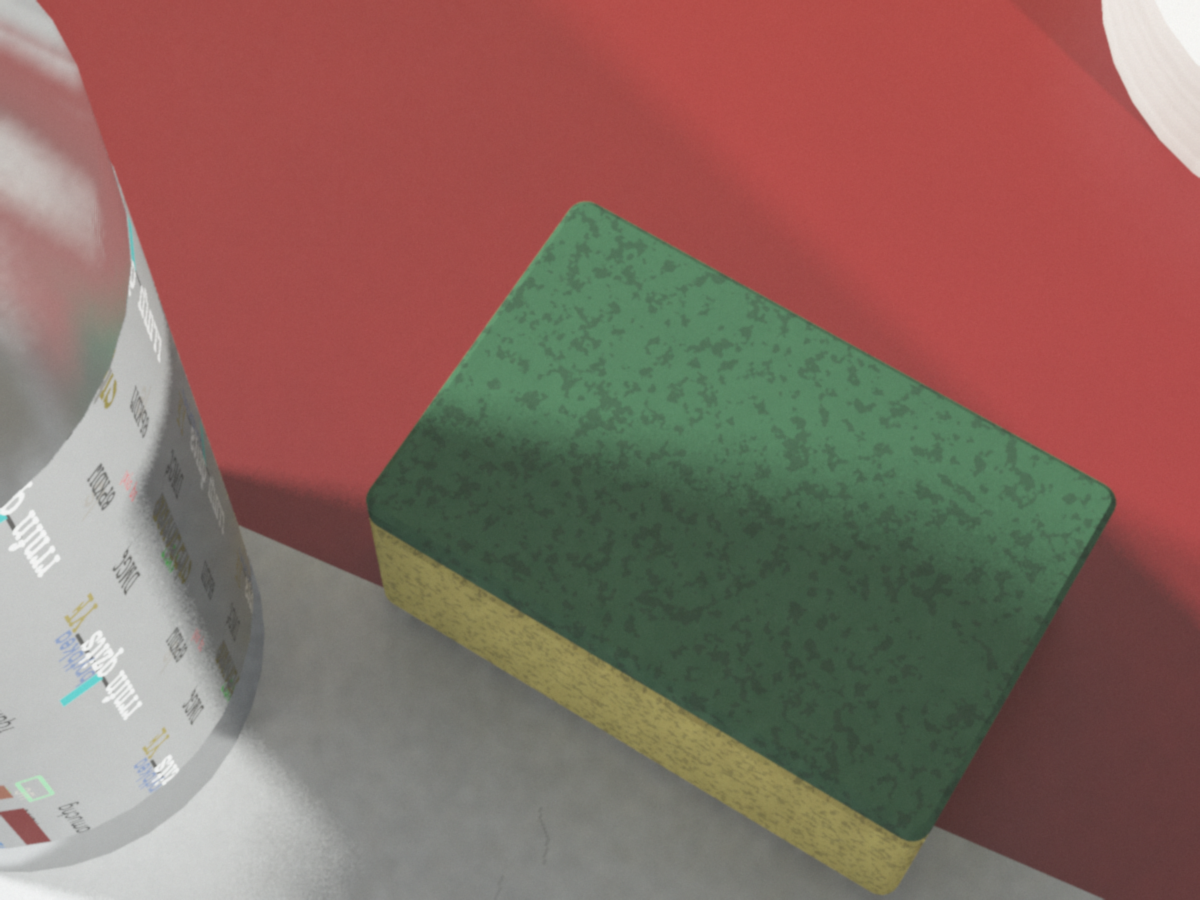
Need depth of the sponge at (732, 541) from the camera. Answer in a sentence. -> The sponge at (732, 541) lies at roughly 32 cm from the camera.
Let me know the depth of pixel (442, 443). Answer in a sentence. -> Pixel (442, 443) sits 33 cm from the camera.
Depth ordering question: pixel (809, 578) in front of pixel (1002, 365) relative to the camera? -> Yes.
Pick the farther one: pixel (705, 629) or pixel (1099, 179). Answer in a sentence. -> Comparing how far pixel (705, 629) and pixel (1099, 179) are from the camera, the farther is pixel (1099, 179).
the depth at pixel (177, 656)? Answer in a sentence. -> Looking through the camera, pixel (177, 656) is about 30 cm away.
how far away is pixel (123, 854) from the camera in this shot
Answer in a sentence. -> From the lens, pixel (123, 854) is about 34 cm away.
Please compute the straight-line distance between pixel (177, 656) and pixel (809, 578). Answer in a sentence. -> The actual distance between pixel (177, 656) and pixel (809, 578) is close to 9 cm.
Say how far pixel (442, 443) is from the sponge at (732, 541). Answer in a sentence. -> The distance of pixel (442, 443) from the sponge at (732, 541) is about 4 cm.
